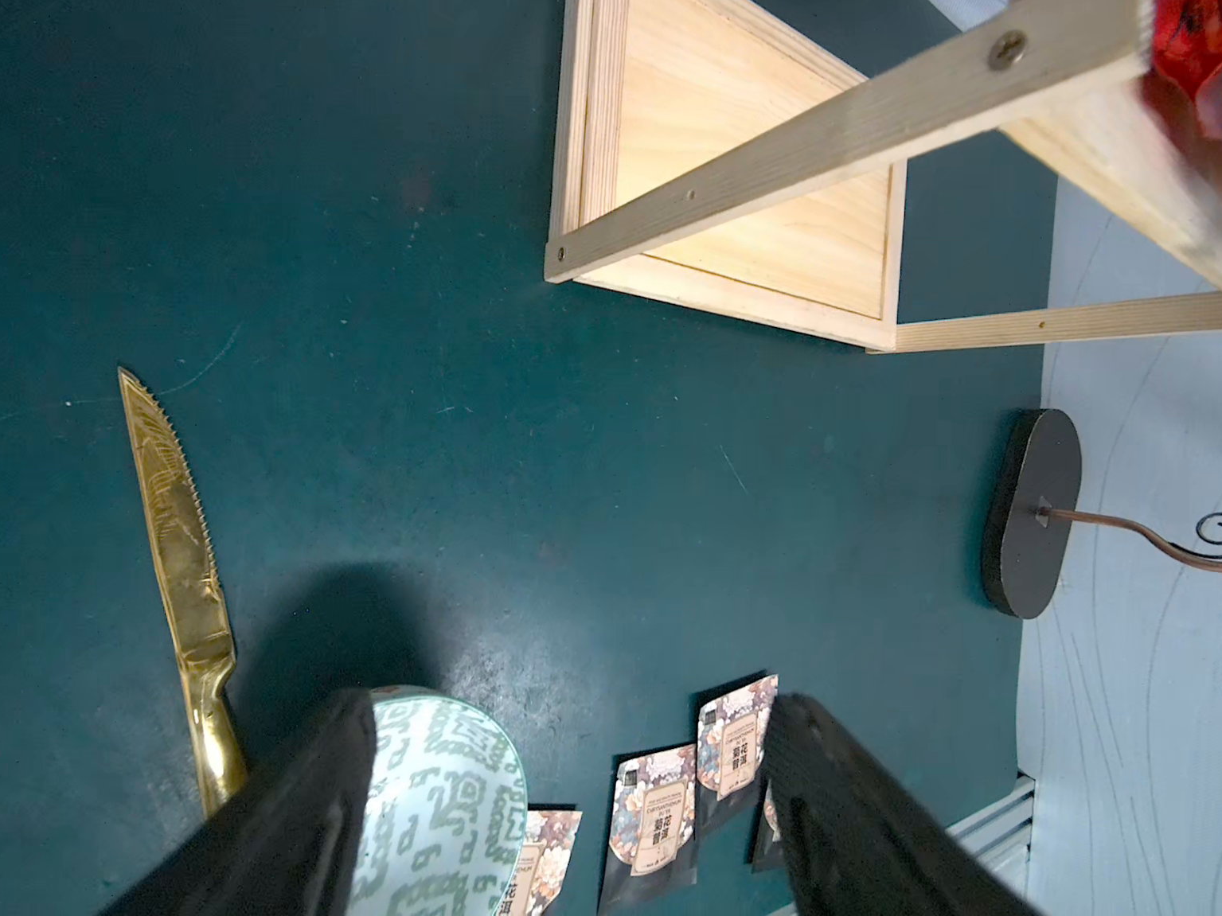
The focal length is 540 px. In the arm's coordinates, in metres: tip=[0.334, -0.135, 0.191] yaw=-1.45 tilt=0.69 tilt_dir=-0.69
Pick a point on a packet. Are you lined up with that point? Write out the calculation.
Packet: at (653, 844)
Spot straight below the gripper: (375, 531)
Gap right in the picture ≈ 0.164 m
Gap up in the picture ≈ -0.203 m
Picture right, in the arm's axes = (cos(yaw), sin(yaw)) = (cos(-1.45), sin(-1.45)) = (0.121, -0.993)
Picture up, in the arm's axes = (-sin(yaw), cos(yaw)) = (0.993, 0.121)
Move = gap right * picture right + gap up * picture up = 0.164 * (0.121, -0.993) + (-0.203) * (0.993, 0.121) = (-0.182, -0.187) m
Target = tip + move = (0.334, -0.135) + (-0.182, -0.187) = (0.152, -0.322) m
Length of the move = sqrt((-0.182)^2 + (-0.187)^2) = 0.261 m
Lined up (within 0.02 m)? 0.261 >= 0.02, so no
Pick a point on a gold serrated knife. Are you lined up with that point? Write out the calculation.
Gold serrated knife: at (175, 516)
Spot straight below the gripper: (375, 531)
Gap right in the picture ≈ -0.076 m
Gap up in the picture ≈ 0.014 m
Picture right, in the arm's axes = (cos(yaw), sin(yaw)) = (cos(-1.45), sin(-1.45)) = (0.121, -0.993)
Picture up, in the arm's axes = (-sin(yaw), cos(yaw)) = (0.993, 0.121)
Move = gap right * picture right + gap up * picture up = -0.076 * (0.121, -0.993) + 0.014 * (0.993, 0.121) = (0.005, 0.077) m
Target = tip + move = (0.334, -0.135) + (0.005, 0.077) = (0.339, -0.058) m
Length of the move = sqrt(0.005^2 + 0.077^2) = 0.077 m
Lined up (within 0.02 m)? 0.077 >= 0.02, so no
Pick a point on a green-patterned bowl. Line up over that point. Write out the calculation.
Green-patterned bowl: at (446, 814)
Spot straight below the gripper: (375, 531)
Gap right in the picture ≈ 0.027 m
Gap up in the picture ≈ -0.125 m
Picture right, in the arm's axes = (cos(yaw), sin(yaw)) = (cos(-1.45), sin(-1.45)) = (0.121, -0.993)
Picture up, in the arm's axes = (-sin(yaw), cos(yaw)) = (0.993, 0.121)
Move = gap right * picture right + gap up * picture up = 0.027 * (0.121, -0.993) + (-0.125) * (0.993, 0.121) = (-0.121, -0.042) m
Target = tip + move = (0.334, -0.135) + (-0.121, -0.042) = (0.213, -0.177) m
Length of the move = sqrt((-0.121)^2 + (-0.042)^2) = 0.128 m
Already lined up (within 0.02 m)? 0.128 >= 0.02, so no
